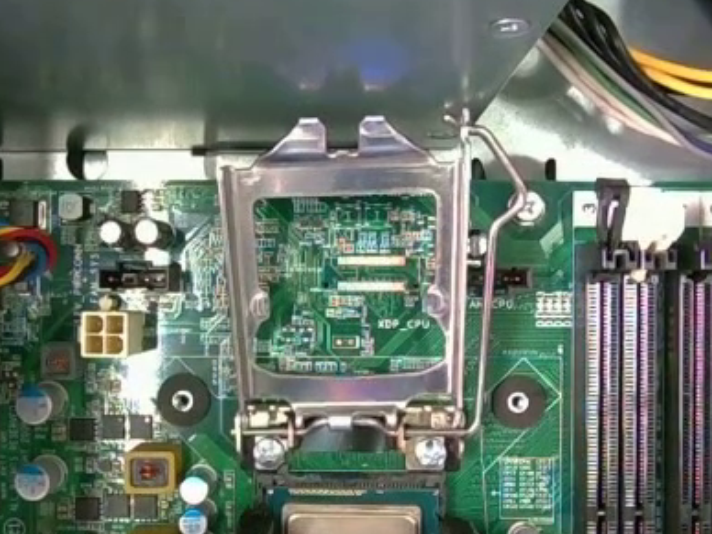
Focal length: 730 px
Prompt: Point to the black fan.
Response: Not visible.

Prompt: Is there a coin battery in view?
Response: Nope.

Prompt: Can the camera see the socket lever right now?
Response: Yep.

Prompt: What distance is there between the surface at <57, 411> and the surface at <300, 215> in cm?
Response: 6.9 centimeters.

